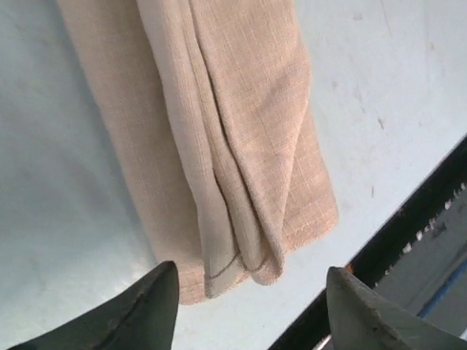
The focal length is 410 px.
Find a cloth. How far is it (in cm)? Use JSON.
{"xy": [196, 63], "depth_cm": 14.6}
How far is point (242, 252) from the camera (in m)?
0.17
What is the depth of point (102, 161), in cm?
15.8
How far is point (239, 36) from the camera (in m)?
0.15
